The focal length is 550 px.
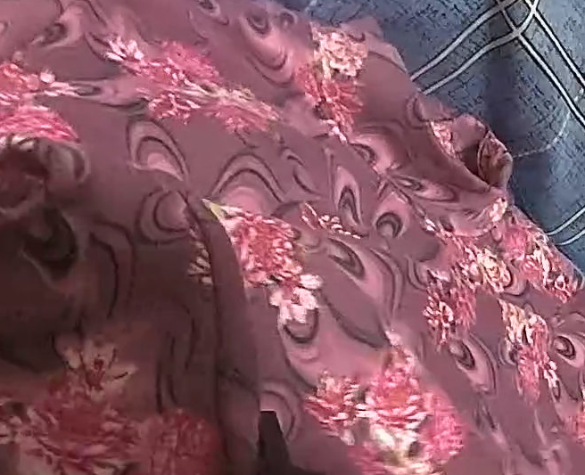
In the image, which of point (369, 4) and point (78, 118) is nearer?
point (78, 118)

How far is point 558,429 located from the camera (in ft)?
0.765

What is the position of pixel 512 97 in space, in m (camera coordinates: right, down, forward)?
(0.121, -0.076, 0.275)

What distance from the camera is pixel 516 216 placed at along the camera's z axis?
11.65 inches

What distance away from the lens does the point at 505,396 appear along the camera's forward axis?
0.211m

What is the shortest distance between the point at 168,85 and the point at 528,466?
20.3cm

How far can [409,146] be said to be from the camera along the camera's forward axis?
0.222m

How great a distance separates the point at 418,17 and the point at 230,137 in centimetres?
13.1

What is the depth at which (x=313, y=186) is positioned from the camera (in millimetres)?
192

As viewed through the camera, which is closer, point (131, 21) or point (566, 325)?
point (131, 21)

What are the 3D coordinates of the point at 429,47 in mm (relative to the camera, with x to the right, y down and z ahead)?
(71, -95, 259)

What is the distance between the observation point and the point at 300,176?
0.190 metres

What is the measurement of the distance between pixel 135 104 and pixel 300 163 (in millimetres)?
63

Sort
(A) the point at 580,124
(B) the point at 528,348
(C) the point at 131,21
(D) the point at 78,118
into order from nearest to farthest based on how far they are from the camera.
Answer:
(D) the point at 78,118, (C) the point at 131,21, (B) the point at 528,348, (A) the point at 580,124

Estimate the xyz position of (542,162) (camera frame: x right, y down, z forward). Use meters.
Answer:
(0.151, -0.046, 0.301)

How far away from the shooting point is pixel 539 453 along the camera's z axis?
20.9cm

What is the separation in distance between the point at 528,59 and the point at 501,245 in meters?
0.098

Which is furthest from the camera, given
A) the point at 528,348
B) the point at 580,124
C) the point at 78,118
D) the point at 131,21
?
the point at 580,124

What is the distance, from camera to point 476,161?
0.270 metres

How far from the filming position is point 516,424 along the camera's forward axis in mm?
208

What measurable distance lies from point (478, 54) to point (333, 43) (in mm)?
85

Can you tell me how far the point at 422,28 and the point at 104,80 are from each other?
0.162 meters

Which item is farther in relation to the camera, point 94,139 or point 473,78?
point 473,78
